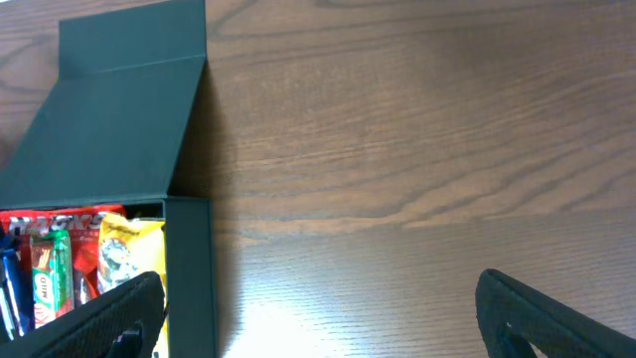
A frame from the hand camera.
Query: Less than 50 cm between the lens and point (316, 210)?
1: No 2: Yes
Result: 2
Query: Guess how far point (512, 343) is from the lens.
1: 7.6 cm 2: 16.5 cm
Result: 1
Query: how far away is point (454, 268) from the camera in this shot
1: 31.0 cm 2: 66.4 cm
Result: 1
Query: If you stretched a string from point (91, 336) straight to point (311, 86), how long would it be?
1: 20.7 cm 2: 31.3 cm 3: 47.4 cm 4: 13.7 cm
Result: 2
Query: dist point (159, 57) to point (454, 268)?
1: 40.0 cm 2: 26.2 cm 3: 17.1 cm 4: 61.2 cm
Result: 1
